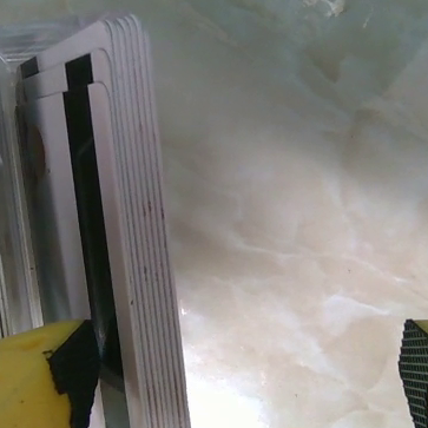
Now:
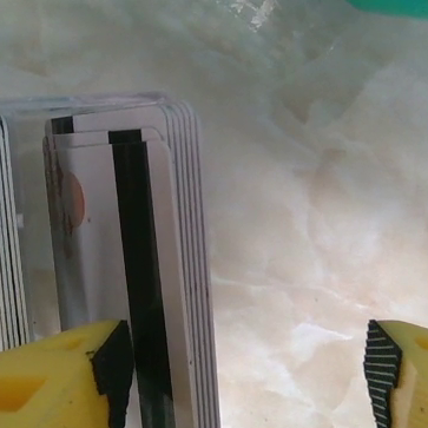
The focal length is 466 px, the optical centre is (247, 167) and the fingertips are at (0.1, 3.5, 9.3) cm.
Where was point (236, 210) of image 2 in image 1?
[263, 174]
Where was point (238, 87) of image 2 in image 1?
[263, 45]
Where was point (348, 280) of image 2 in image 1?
[384, 250]
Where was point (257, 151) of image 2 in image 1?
[284, 112]
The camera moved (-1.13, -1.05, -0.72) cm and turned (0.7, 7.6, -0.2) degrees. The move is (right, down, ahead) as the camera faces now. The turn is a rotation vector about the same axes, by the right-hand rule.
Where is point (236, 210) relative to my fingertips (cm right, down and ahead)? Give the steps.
Same point in image 1: (263, 174)
Lens distortion: small
Without the rotation = (263, 174) rotated by (-0.7, -7.6, 0.2) degrees = (201, 180)
Disparity in x = 201 - 236 = -35 px
Pixels from centre = 201 - 247 = -46 px
Depth = (focal length * move right - pixels from centre * move ahead) / disparity = (466 * (-1.13) - (-46) * (-0.72)) / (-35) = (-526.58 - 33.12) / (-35) = -559.7 / (-35) = 16.0 cm
Right of the camera = (x - centre x) * depth / focal length = (236 - 247) * 16.0 / 466 = -0.4 cm
Down from the camera = (y - centre y) * depth / focal length = (210 - 167) * 16.0 / 466 = 1.5 cm
Offset = (right, down, depth) - fingertips = (-0.4, 1.5, 16.0) - (0.1, 3.5, 9.3) = (-0.5, -2.0, 6.7) cm
Is that point where the fingertips would close? no
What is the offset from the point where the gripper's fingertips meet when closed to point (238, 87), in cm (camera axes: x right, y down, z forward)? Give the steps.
Same point in image 1: (263, 45)
Lens distortion: small
Without the rotation = (263, 45) rotated by (-0.7, -7.6, 0.2) degrees = (201, 51)
Disparity in x = 201 - 238 = -37 px
Pixels from centre = 201 - 247 = -46 px
Depth = (focal length * move right - pixels from centre * move ahead) / disparity = (466 * (-1.13) - (-46) * (-0.72)) / (-37) = (-526.58 - 33.12) / (-37) = -559.7 / (-37) = 15.1 cm
Right of the camera = (x - centre x) * depth / focal length = (238 - 247) * 15.1 / 466 = -0.3 cm
Down from the camera = (y - centre y) * depth / focal length = (87 - 167) * 15.1 / 466 = -2.6 cm
Offset = (right, down, depth) - fingertips = (-0.3, -2.6, 15.1) - (0.1, 3.5, 9.3) = (-0.4, -6.1, 5.8) cm
Is that point where the fingertips would close? no
